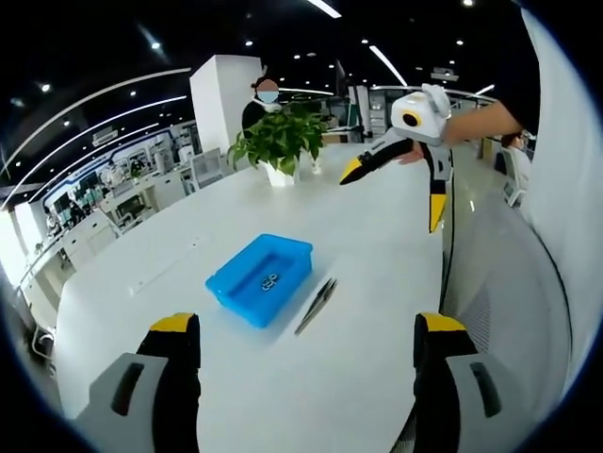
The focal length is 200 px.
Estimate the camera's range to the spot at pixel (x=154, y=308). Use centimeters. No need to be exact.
Depth: 30 centimeters.
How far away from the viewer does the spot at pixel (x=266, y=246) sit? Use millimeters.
407 millimeters.
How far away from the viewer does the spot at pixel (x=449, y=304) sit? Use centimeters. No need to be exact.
I'd say 24 centimeters.
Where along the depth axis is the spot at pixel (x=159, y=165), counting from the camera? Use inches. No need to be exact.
I'd estimate 99 inches.
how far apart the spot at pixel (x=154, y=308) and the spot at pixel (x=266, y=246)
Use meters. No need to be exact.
Straight line: 0.29 meters.
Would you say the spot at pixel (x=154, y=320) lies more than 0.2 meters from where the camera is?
yes
